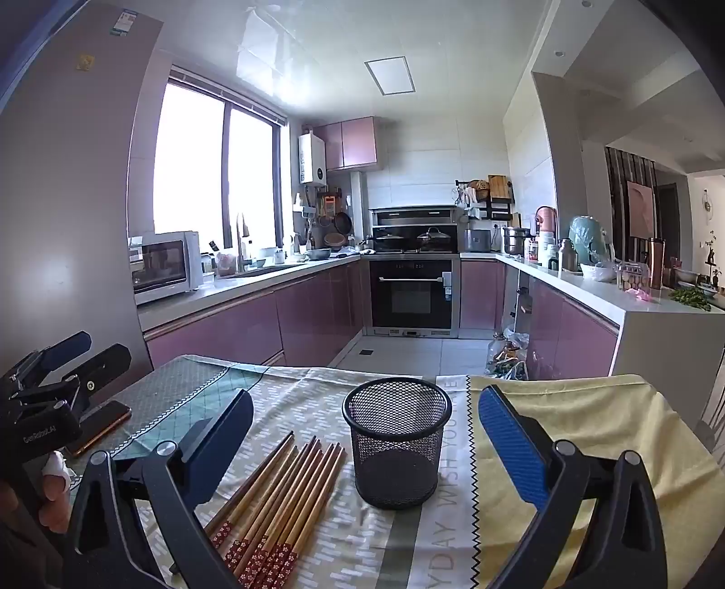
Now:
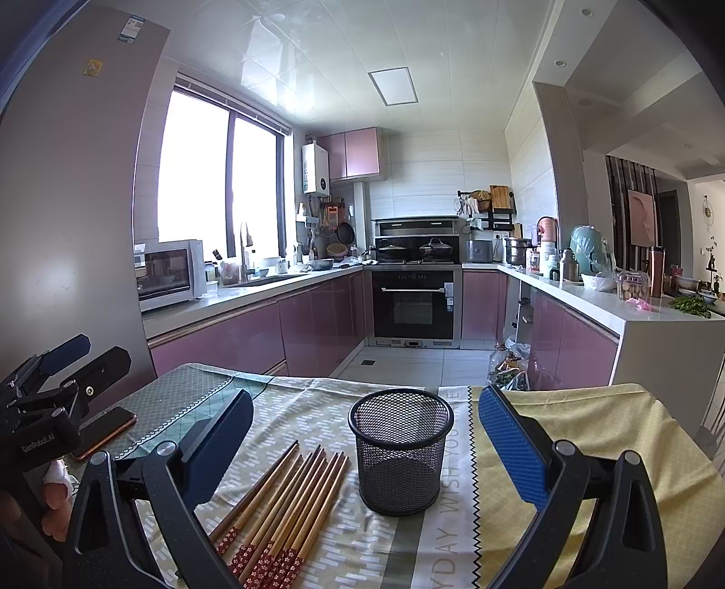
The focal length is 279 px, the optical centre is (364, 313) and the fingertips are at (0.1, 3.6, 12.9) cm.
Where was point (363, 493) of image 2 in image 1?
[359, 486]
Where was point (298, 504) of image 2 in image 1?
[293, 497]
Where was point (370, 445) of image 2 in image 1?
[366, 436]
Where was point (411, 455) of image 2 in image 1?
[407, 446]
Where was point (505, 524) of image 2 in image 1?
[504, 518]
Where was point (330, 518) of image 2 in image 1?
[326, 511]
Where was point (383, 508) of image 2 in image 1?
[379, 501]
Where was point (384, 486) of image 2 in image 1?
[380, 479]
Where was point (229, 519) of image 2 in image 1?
[223, 513]
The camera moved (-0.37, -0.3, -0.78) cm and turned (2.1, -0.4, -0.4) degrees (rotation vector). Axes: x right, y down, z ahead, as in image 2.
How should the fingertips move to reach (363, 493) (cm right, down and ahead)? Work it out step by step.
In image 1: (359, 486)
Lens distortion: too large to triangulate
Depth ≈ 22.7 cm
Right of the camera ≈ -0.1 cm
Down from the camera ≈ 17.2 cm
From the fingertips = (right, down, depth) − fingertips = (-0.1, 17.2, 22.7) − (0.1, 3.6, 12.9) = (-0.2, 13.6, 9.8) cm
Between the fingers? no
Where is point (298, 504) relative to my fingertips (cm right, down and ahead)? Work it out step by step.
In image 1: (293, 497)
Lens distortion: too large to triangulate
Depth ≈ 21.7 cm
Right of the camera ≈ -6.4 cm
Down from the camera ≈ 18.4 cm
From the fingertips = (right, down, depth) − fingertips = (-6.4, 18.4, 21.7) − (0.1, 3.6, 12.9) = (-6.5, 14.8, 8.8) cm
Between the fingers? no
